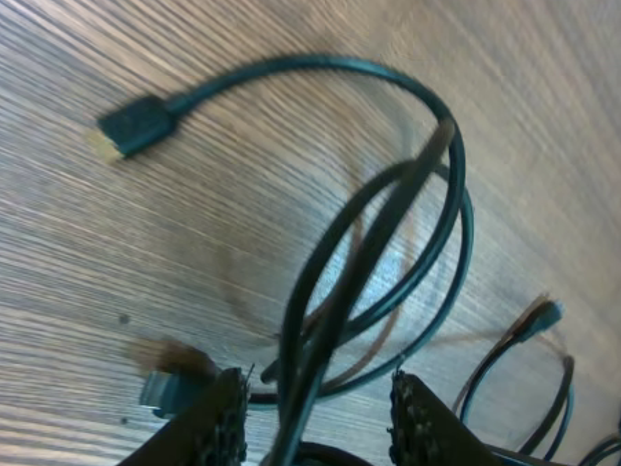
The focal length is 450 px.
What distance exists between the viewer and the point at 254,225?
188 mm

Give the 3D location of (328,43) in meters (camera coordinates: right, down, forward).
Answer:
(0.007, -0.075, 0.178)

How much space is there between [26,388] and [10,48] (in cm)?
11.5

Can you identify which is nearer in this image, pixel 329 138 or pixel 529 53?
pixel 329 138

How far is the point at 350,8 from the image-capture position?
17.8 centimetres

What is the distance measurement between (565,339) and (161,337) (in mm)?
329

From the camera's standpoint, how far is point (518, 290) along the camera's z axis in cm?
30.3

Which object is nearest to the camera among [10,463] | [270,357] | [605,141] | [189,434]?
[189,434]

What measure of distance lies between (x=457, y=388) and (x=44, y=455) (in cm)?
24.3

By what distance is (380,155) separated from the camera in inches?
8.20

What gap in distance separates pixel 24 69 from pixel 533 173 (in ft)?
0.852

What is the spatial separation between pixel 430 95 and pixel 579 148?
14.4 centimetres

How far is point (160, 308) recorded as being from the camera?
17.9cm

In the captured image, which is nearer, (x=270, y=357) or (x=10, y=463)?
(x=10, y=463)

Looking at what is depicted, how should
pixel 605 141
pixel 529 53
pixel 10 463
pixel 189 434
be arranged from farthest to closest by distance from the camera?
1. pixel 605 141
2. pixel 529 53
3. pixel 10 463
4. pixel 189 434

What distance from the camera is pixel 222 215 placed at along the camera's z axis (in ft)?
0.589

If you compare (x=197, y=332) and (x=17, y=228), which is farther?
(x=197, y=332)

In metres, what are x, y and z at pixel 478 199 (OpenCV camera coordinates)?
(0.096, -0.019, 0.252)

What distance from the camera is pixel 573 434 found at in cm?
43.4

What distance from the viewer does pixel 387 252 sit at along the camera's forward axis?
0.753ft

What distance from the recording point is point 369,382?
256 mm

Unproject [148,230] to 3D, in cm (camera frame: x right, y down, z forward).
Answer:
(-6.0, -0.1, 16.7)

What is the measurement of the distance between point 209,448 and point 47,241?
0.373 ft
